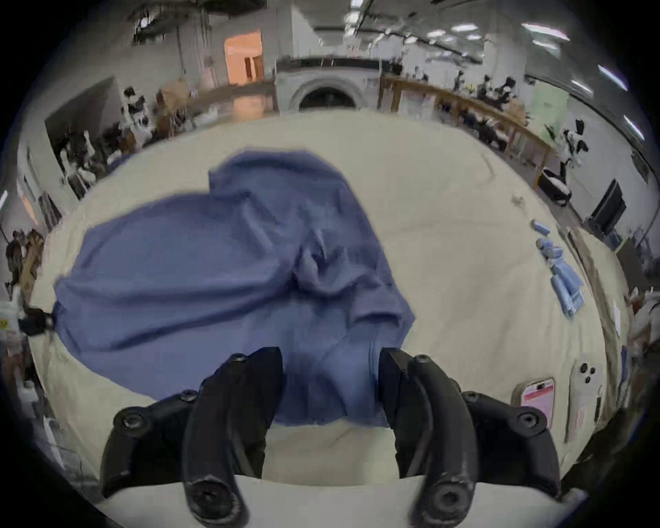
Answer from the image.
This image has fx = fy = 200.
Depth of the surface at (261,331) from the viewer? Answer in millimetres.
about 124 millimetres
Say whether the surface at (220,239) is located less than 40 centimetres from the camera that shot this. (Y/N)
Y
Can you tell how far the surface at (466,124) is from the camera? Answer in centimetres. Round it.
about 297 centimetres
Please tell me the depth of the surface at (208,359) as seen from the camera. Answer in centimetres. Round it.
about 13 centimetres
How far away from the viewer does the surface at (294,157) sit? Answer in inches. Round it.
about 9 inches
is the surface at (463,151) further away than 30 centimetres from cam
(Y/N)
Y
